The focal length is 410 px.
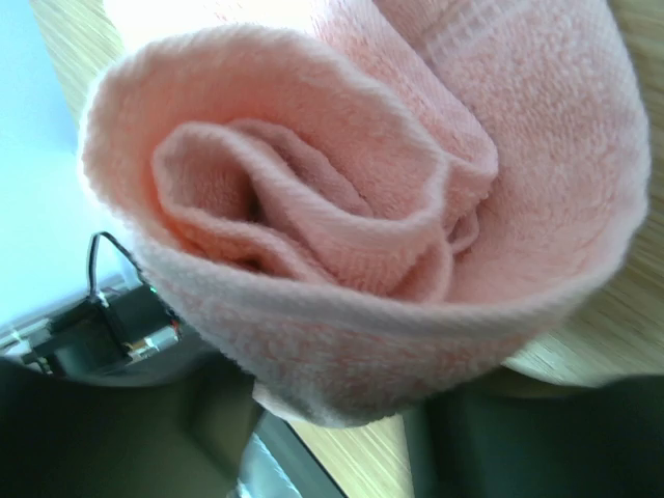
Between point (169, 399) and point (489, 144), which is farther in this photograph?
point (489, 144)

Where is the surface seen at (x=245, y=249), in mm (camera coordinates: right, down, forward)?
(-16, 0, 75)

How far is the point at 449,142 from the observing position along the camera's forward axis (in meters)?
0.095

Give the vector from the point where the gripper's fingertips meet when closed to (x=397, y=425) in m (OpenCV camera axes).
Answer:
(0.036, 0.074, 0.060)

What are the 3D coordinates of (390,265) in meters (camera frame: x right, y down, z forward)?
(0.011, 0.003, 0.078)

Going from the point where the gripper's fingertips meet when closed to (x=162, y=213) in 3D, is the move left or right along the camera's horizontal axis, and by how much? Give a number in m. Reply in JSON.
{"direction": "left", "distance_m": 0.029}

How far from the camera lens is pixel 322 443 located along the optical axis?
1.033 feet

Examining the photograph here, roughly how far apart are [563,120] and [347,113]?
0.046 meters

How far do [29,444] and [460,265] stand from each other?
0.277 ft

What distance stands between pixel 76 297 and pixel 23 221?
201 mm

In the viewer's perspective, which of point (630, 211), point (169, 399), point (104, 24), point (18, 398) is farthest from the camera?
point (104, 24)

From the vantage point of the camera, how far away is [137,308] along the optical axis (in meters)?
0.465

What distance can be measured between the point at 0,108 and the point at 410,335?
0.680m

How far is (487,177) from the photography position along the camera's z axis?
0.093 metres

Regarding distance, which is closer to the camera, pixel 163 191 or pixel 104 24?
pixel 163 191

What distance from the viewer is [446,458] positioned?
0.068 metres

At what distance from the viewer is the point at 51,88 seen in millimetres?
555

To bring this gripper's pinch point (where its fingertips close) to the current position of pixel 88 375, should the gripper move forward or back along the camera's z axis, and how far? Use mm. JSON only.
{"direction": "forward", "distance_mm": 268}

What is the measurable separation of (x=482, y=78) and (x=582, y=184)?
0.106 ft

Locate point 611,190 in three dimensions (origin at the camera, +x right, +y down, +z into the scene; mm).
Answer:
(55, -12, 80)

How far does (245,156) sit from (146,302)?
44.8 cm

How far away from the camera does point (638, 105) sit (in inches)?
3.05

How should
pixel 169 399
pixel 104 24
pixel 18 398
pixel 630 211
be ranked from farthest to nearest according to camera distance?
1. pixel 104 24
2. pixel 630 211
3. pixel 169 399
4. pixel 18 398

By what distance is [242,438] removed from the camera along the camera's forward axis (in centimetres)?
10.2

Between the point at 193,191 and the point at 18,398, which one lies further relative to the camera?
the point at 193,191

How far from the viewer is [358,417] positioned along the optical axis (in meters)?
0.076

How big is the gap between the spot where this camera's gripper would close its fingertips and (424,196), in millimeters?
71
